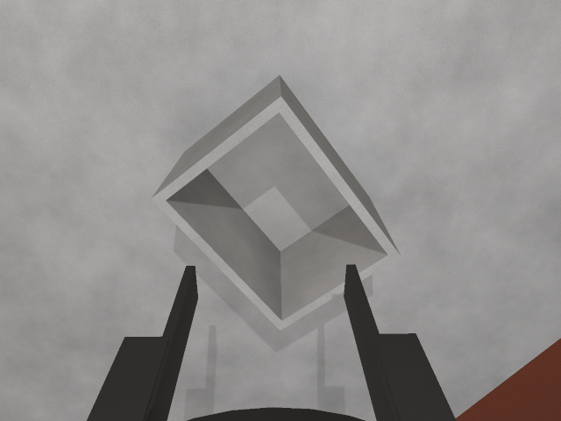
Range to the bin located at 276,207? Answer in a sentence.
Its depth is about 29 centimeters.
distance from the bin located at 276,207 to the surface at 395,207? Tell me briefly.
Around 9 centimeters, point to point.
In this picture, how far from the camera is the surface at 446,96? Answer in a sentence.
I'd say 26 centimeters.
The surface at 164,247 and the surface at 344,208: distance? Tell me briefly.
About 14 centimeters.
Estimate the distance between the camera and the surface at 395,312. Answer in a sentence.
It's 33 centimeters away.
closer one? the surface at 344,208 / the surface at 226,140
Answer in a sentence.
The surface at 226,140 is nearer the lens.
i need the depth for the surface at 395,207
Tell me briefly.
Depth: 30 centimeters.
